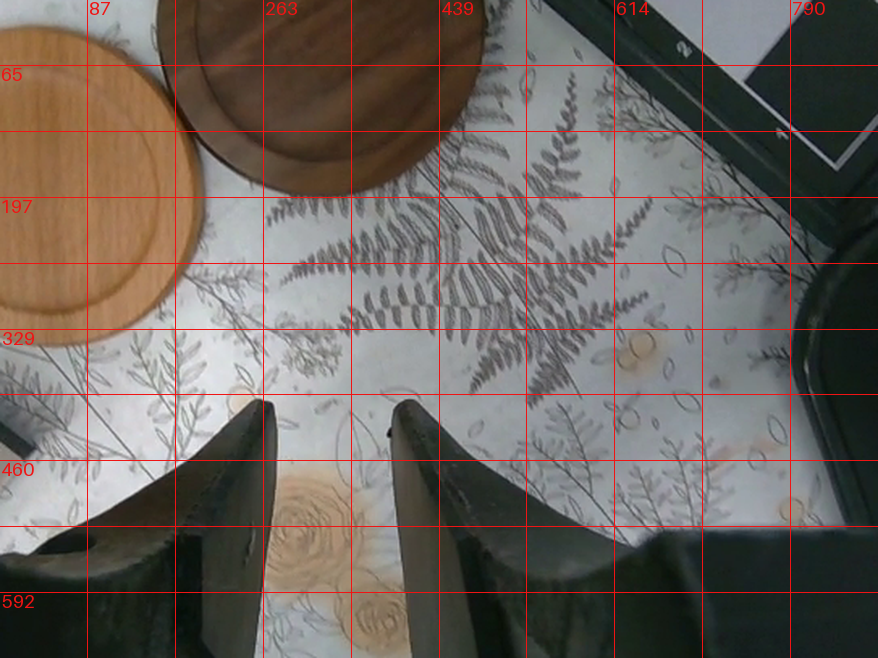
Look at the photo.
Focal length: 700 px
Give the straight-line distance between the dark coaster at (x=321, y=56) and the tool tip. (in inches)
4.1 in
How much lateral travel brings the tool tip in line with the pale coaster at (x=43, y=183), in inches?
left by 3.3 in
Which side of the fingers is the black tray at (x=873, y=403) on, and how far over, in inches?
right by 6.7 in
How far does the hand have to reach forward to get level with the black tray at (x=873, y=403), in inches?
1.6 in
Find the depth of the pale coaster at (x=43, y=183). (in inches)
7.8 in
